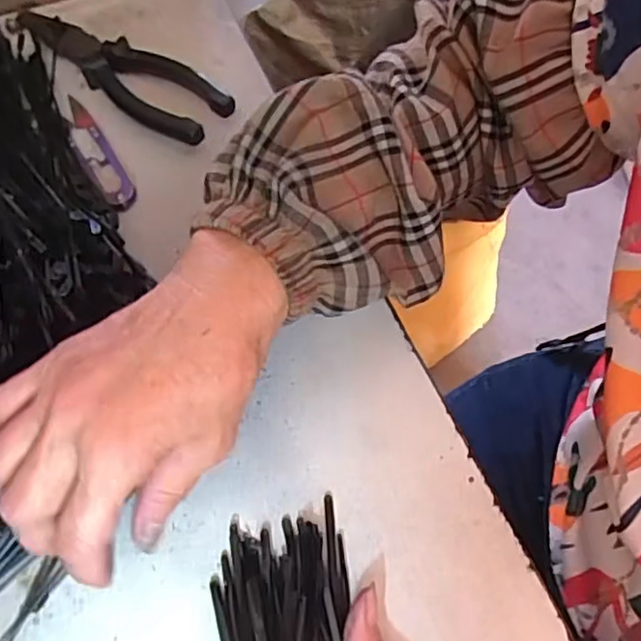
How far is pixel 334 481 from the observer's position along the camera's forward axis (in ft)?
1.022

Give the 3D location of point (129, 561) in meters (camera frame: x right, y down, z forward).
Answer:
(-0.089, 0.113, 0.300)

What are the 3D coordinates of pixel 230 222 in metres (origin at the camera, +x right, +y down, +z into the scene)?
(-0.037, -0.041, 0.275)

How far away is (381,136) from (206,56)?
23.0cm

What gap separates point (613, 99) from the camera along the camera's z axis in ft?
0.855

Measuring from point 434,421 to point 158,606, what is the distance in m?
0.159

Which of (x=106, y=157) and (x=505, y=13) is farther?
(x=106, y=157)

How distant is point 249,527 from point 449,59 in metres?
0.244

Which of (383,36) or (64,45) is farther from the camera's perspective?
(383,36)

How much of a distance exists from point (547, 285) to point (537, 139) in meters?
0.966

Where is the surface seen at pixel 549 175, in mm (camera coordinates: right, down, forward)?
(112, -71, 303)

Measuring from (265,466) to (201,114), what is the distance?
0.232 meters

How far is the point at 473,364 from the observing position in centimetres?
116.9

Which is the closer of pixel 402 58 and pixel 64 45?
pixel 402 58

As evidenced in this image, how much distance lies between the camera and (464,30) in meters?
0.293

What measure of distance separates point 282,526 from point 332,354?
94 millimetres

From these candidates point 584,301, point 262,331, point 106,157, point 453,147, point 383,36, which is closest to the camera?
point 262,331

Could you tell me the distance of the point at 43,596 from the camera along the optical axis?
29.6 cm

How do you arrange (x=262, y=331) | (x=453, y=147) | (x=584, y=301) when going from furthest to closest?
(x=584, y=301), (x=453, y=147), (x=262, y=331)

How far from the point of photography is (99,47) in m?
0.448

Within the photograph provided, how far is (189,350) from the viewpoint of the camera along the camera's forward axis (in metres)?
0.258

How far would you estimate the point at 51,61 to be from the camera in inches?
18.05

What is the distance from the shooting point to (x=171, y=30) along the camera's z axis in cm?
46.8
